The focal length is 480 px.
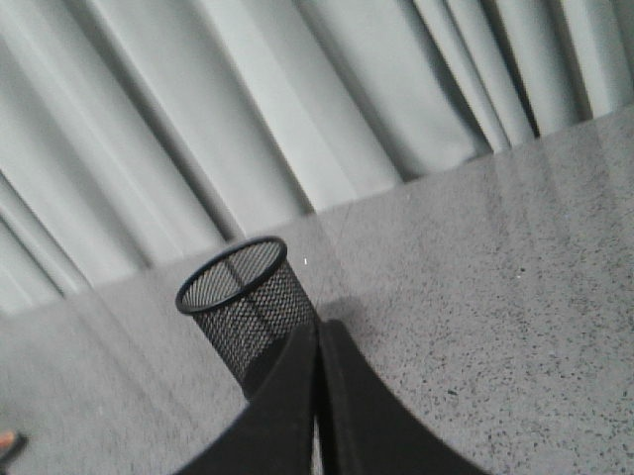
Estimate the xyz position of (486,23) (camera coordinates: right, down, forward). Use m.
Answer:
(0.182, -0.223, 0.535)

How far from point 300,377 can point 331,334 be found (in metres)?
0.018

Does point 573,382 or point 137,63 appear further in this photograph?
point 137,63

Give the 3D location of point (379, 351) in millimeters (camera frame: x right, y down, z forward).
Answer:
(43, 90, 350)

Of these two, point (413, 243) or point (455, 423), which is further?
point (413, 243)

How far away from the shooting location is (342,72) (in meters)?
0.605

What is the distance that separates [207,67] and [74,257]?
42.0cm

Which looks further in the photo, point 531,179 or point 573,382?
point 531,179

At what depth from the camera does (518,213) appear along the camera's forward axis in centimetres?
43.2

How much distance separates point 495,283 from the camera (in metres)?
0.359

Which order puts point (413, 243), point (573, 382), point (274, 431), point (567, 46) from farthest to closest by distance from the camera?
point (567, 46), point (413, 243), point (573, 382), point (274, 431)

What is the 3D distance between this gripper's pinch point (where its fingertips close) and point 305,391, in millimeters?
37

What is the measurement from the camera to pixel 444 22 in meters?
0.536

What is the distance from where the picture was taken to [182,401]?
0.407 m

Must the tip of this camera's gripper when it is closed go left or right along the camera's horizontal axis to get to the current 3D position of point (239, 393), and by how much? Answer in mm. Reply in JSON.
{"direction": "left", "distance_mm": 65}

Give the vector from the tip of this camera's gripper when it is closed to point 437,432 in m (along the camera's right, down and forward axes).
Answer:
(0.063, 0.082, 0.152)

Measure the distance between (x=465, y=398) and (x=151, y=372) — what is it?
31.8 centimetres

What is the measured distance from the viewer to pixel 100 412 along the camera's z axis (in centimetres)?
45.2

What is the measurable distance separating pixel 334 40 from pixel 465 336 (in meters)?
0.413

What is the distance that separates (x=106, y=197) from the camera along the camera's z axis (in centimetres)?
77.8

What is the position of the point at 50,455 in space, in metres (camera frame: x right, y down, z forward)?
(-0.234, 0.198, 0.422)

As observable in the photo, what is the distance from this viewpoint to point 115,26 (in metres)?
0.605

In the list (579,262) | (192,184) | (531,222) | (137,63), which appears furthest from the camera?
(192,184)

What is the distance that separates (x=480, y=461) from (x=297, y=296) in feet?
0.506

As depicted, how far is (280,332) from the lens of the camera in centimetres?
32.9

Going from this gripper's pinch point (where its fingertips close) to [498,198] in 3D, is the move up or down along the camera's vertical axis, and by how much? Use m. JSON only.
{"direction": "up", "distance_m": 0.060}

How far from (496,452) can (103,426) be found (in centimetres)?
33.9
